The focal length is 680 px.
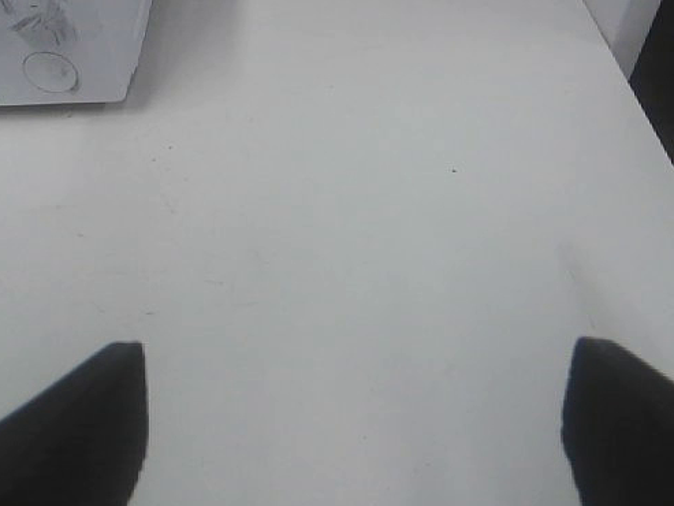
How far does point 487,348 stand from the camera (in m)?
0.396

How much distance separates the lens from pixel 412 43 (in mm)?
582

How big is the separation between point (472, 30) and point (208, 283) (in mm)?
339

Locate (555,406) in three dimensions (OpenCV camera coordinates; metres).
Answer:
(0.118, 0.083, 0.373)

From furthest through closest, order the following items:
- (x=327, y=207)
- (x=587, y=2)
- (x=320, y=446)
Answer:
(x=587, y=2) → (x=327, y=207) → (x=320, y=446)

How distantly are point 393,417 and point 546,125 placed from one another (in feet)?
0.885

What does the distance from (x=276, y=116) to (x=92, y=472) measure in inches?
17.49

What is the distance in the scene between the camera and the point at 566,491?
346mm

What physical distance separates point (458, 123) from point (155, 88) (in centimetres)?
24.2

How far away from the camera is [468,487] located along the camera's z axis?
1.142ft

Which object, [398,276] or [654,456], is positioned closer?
[654,456]

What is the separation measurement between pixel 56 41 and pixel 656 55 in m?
1.755

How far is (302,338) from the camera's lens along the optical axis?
1.317ft

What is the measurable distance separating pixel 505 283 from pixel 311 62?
0.261 meters

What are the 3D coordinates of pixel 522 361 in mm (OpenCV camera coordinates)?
(106, 62, 390)

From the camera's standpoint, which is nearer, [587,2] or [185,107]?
[185,107]

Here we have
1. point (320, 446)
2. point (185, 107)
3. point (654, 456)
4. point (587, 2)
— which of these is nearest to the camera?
point (654, 456)

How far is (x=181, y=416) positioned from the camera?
0.375 m

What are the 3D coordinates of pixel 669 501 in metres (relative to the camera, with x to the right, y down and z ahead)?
(0.042, 0.031, 0.088)

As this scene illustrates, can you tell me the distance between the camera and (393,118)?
52.1 centimetres

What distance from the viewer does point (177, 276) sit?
43.0cm

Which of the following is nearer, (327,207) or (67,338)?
(67,338)

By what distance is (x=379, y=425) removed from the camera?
0.368m
